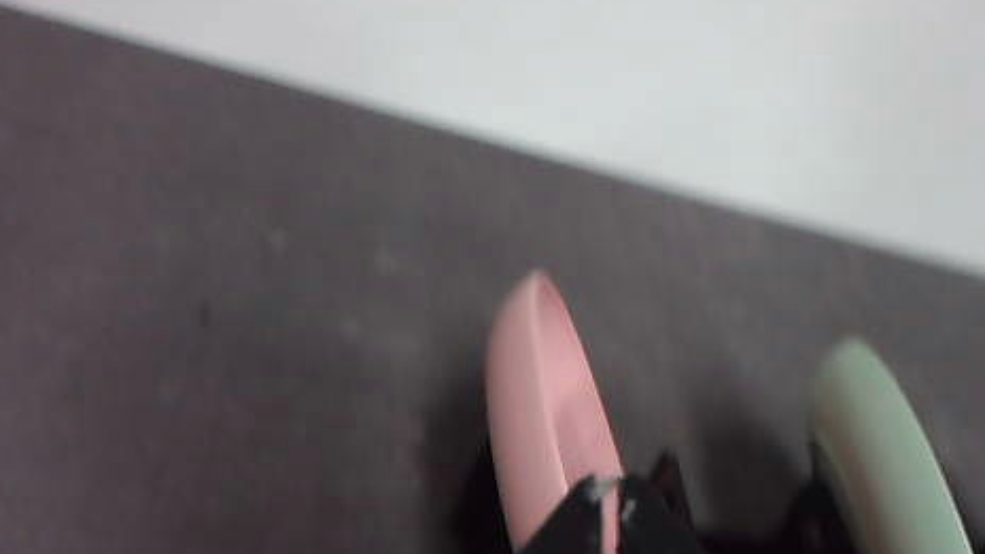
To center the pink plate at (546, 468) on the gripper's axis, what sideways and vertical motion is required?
Left 2.1 centimetres; down 9.0 centimetres.
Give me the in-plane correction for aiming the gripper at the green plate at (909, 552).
Right 11.1 centimetres; down 15.3 centimetres.
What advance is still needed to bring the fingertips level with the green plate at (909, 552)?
19.9 centimetres.
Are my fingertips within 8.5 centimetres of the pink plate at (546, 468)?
No.
